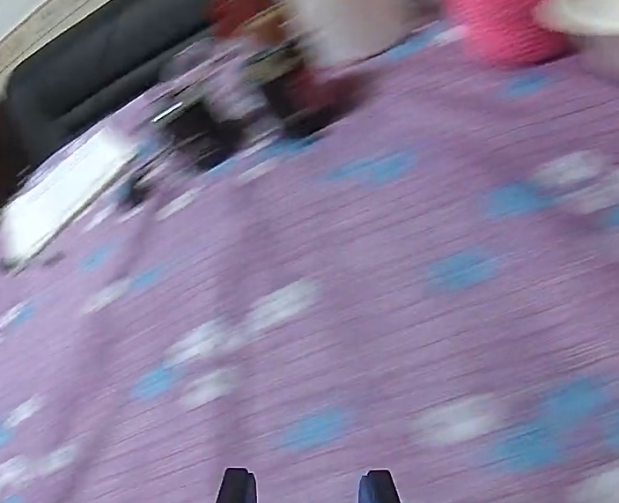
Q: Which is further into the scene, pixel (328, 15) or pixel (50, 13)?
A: Pixel (50, 13)
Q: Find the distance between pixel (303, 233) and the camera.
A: 12.0 inches
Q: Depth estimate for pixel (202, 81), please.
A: 16.3 inches
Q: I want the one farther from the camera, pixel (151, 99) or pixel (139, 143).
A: Pixel (151, 99)
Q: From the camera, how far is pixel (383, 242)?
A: 10.6 inches
